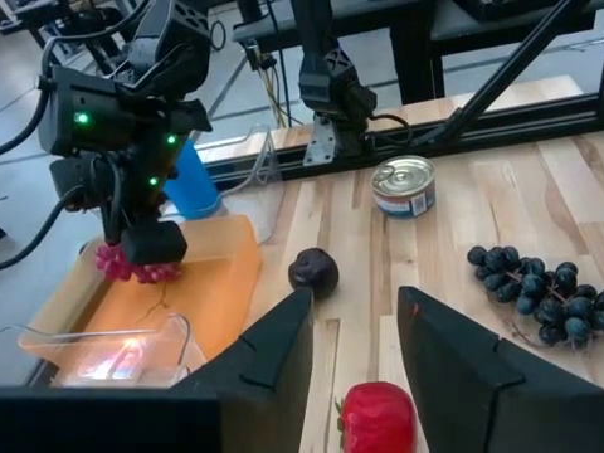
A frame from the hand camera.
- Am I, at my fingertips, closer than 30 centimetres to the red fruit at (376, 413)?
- yes
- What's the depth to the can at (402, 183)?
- about 53.0 centimetres
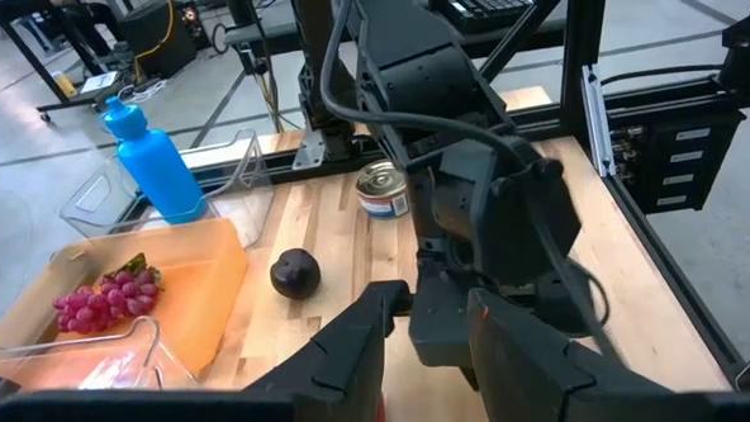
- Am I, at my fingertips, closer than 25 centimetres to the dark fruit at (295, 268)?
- no
